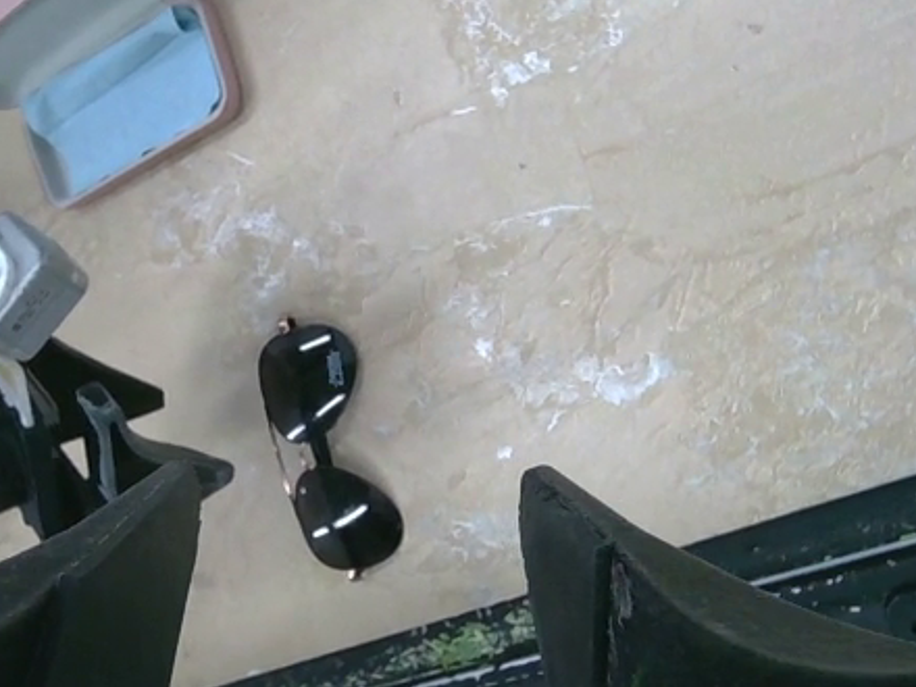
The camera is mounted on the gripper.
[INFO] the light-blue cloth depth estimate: 18.5in
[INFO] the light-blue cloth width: 2.3in
